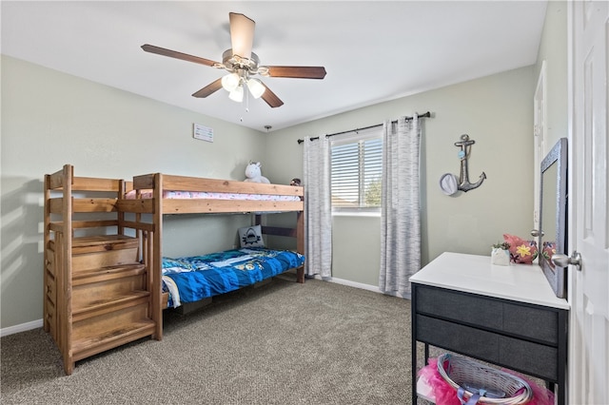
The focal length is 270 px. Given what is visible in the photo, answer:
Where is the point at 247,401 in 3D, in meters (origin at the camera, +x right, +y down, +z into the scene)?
(-0.31, 1.11, 1.49)

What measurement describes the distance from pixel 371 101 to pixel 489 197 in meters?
1.66

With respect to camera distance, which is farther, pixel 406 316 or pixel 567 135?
pixel 406 316

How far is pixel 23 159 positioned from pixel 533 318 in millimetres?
3689

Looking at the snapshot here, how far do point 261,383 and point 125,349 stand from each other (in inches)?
45.1

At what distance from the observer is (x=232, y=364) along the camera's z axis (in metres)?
1.83

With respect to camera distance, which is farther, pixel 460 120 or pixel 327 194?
pixel 327 194

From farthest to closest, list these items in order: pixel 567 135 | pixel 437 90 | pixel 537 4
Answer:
pixel 437 90, pixel 537 4, pixel 567 135

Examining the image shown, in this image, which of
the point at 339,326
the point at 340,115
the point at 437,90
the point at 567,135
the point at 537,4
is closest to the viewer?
the point at 567,135

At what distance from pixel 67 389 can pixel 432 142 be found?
355 cm

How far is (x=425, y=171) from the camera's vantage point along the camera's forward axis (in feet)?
9.71

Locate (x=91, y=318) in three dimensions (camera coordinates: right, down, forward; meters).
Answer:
(-1.51, 0.82, 1.90)

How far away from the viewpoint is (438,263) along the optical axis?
172cm

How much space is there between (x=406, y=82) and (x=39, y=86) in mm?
3446

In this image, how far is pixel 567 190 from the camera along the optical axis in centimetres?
102

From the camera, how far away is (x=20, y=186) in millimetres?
2311

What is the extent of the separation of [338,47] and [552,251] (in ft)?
6.30

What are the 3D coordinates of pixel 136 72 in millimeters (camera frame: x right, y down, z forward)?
(-1578, -1220, 2521)

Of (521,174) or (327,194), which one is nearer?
(521,174)

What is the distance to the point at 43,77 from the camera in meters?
2.42

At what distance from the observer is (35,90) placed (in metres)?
2.39

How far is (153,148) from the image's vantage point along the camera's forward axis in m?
3.17

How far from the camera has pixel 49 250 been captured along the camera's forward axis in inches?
88.0
